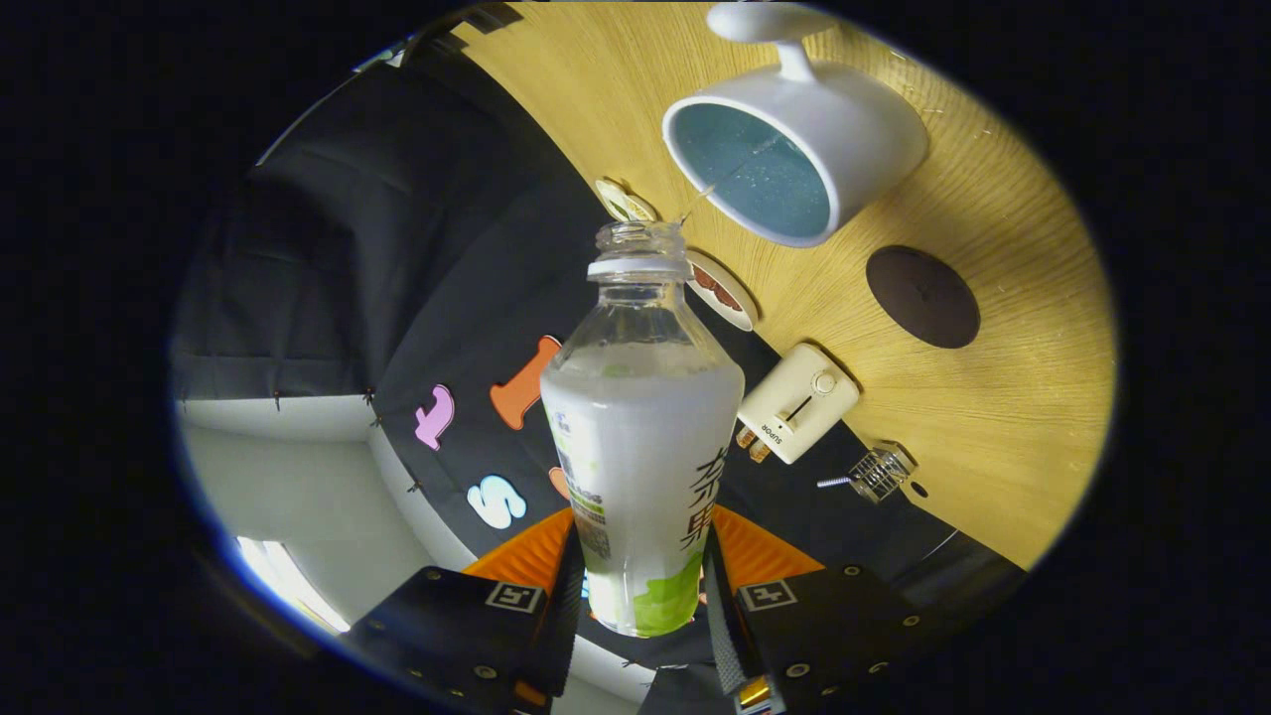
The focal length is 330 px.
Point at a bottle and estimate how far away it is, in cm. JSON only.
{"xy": [639, 467], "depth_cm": 7.9}
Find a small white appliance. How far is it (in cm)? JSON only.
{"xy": [797, 401], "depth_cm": 36.8}
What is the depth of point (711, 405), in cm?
7.9
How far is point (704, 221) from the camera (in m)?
0.34
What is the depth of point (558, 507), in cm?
79.3
